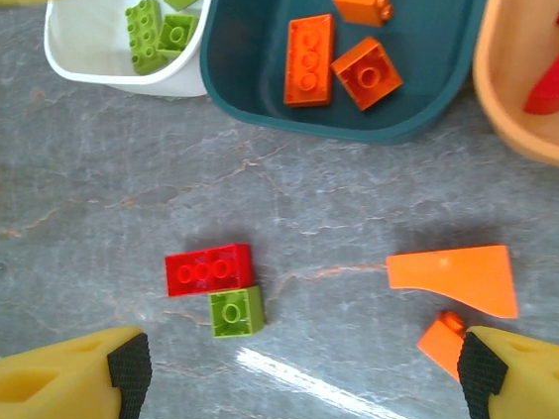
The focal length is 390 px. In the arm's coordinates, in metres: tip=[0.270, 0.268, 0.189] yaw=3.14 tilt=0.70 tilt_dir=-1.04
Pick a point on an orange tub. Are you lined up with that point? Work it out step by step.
Orange tub: at (521, 39)
Where the gripper would land, going straight down: (400, 290)
Error right in the picture ≈ 0.075 m
Error up in the picture ≈ 0.150 m
Picture right, in the arm's axes = (cos(yaw), sin(yaw)) = (cos(3.14), sin(3.14)) = (-1.000, 0.002)
Picture up, in the arm's axes = (-sin(yaw), cos(yaw)) = (-0.002, -1.000)
Move = error right × picture right + error up × picture up = 0.075 × (-1.000, 0.002) + 0.150 × (-0.002, -1.000) = (-0.075, -0.150) m
New position = tip + move = (0.270, 0.268) + (-0.075, -0.150) = (0.195, 0.118) m
Length of the move = √((-0.075)² + (-0.150)²) = 0.168 m
Lined up (within 0.02 m)? 0.168 ≥ 0.02, so no
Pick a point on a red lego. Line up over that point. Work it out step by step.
Red lego: at (220, 268)
Where the gripper would land, going straight down: (400, 290)
Error right in the picture ≈ -0.130 m
Error up in the picture ≈ 0.010 m
Picture right, in the arm's axes = (cos(yaw), sin(yaw)) = (cos(3.14), sin(3.14)) = (-1.000, 0.002)
Picture up, in the arm's axes = (-sin(yaw), cos(yaw)) = (-0.002, -1.000)
Move = error right × picture right + error up × picture up = -0.130 × (-1.000, 0.002) + 0.010 × (-0.002, -1.000) = (0.130, -0.010) m
New position = tip + move = (0.270, 0.268) + (0.130, -0.010) = (0.400, 0.258) m
Length of the move = √(0.130² + (-0.010)²) = 0.130 m
Already lined up (within 0.02 m)? 0.130 ≥ 0.02, so no
